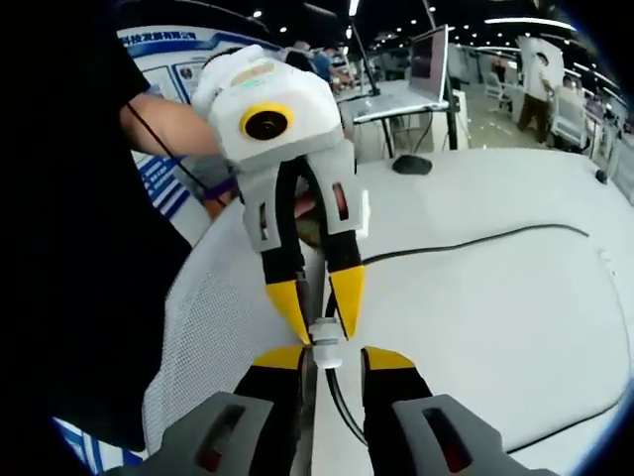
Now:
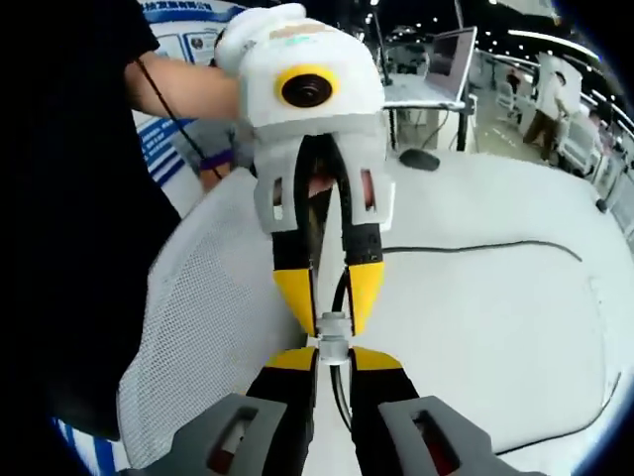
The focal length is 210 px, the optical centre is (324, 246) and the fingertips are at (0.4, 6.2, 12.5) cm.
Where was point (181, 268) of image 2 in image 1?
[196, 293]
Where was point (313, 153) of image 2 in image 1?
[293, 176]
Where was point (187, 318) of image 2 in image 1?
[204, 338]
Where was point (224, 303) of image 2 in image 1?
[239, 322]
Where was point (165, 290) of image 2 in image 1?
[182, 314]
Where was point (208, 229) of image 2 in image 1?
[217, 255]
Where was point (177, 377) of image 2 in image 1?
[199, 390]
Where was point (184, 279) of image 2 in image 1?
[199, 303]
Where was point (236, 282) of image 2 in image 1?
[248, 301]
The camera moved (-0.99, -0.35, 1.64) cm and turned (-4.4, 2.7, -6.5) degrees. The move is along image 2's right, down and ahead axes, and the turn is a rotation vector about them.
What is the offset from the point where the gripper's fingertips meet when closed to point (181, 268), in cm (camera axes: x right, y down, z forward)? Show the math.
Match in image 1: (196, 293)
Lens distortion: too large to triangulate
Estimated depth ≈ 18.8 cm
Right of the camera ≈ -15.5 cm
Down from the camera ≈ 2.4 cm
From the fingertips = (right, down, depth) - fingertips = (-15.5, 2.4, 18.8) - (0.4, 6.2, 12.5) = (-15.9, -3.8, 6.3) cm
Between the fingers? no
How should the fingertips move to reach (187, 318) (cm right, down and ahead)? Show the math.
Match in image 1: (204, 338)
Lens distortion: too large to triangulate
Estimated depth ≈ 17.5 cm
Right of the camera ≈ -14.3 cm
Down from the camera ≈ 7.5 cm
From the fingertips = (right, down, depth) - fingertips = (-14.3, 7.5, 17.5) - (0.4, 6.2, 12.5) = (-14.7, 1.3, 5.0) cm
Between the fingers? no
